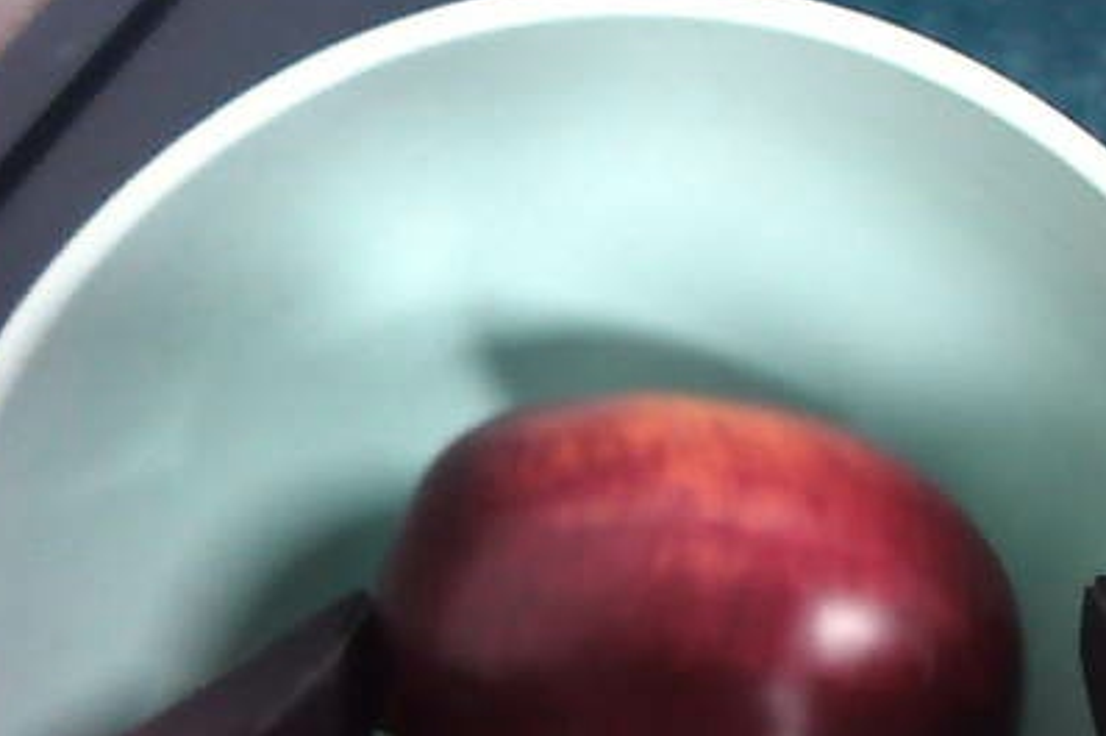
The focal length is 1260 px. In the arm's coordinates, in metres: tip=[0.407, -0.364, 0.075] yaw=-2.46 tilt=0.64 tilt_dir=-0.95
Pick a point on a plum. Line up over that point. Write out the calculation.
Plum: pixel (690, 706)
Going straight down, the gripper lands at: (747, 620)
Offset right in the image ≈ -0.006 m
Offset up in the image ≈ -0.008 m
Image right, in the arm's axes = (cos(yaw), sin(yaw)) = (cos(-2.46), sin(-2.46)) = (-0.777, -0.630)
Image up, in the arm's axes = (-sin(yaw), cos(yaw)) = (0.630, -0.777)
Move = offset right · image right + offset up · image up = -0.006 · (-0.777, -0.630) + (-0.008) · (0.630, -0.777) = (0.000, 0.010) m
Goal = tip + move = (0.407, -0.364) + (0.000, 0.010) = (0.407, -0.354) m
Length of the move = √(0.000² + 0.010²) = 0.010 m
Lined up already (within 0.02 m)? 0.010 < 0.02, so yes
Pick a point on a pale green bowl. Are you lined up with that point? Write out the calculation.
Pale green bowl: pixel (662, 151)
Going straight down, the gripper lands at: (747, 620)
Offset right in the image ≈ -0.009 m
Offset up in the image ≈ 0.047 m
Image right, in the arm's axes = (cos(yaw), sin(yaw)) = (cos(-2.46), sin(-2.46)) = (-0.777, -0.630)
Image up, in the arm's axes = (-sin(yaw), cos(yaw)) = (0.630, -0.777)
Move = offset right · image right + offset up · image up = -0.009 · (-0.777, -0.630) + 0.047 · (0.630, -0.777) = (0.037, -0.031) m
Goal = tip + move = (0.407, -0.364) + (0.037, -0.031) = (0.444, -0.395) m
Length of the move = √(0.037² + (-0.031)²) = 0.048 m
Lined up (within 0.02 m)? 0.048 ≥ 0.02, so no
